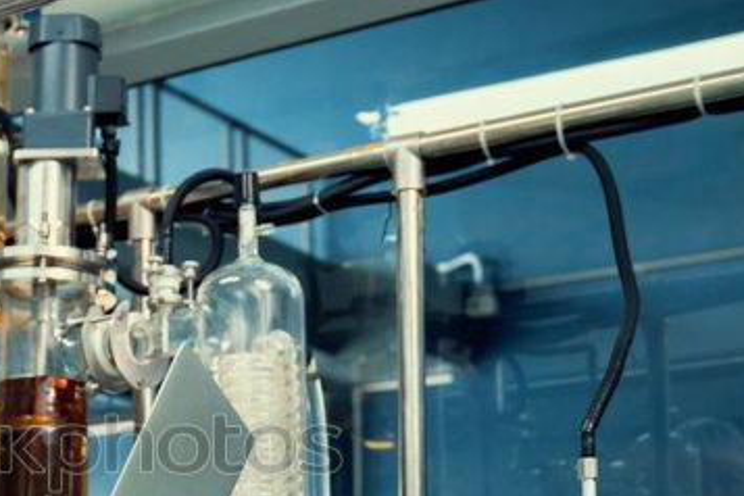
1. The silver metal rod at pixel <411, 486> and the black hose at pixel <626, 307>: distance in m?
I'd say 0.28 m.
